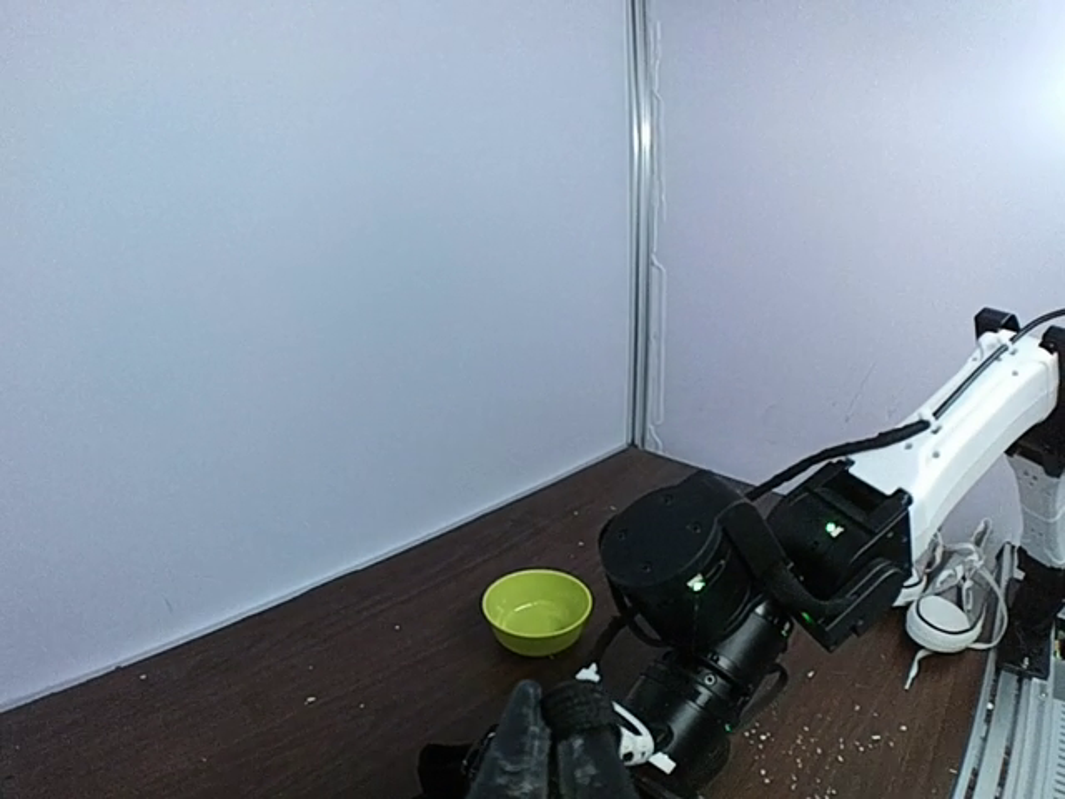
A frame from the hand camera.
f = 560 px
Would turning the camera to the left make the shoe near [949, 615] drift toward the edge of the frame?
yes

For someone facing the lens head-on, which arm, right or left, could reach the shoe without crossing their body?
left

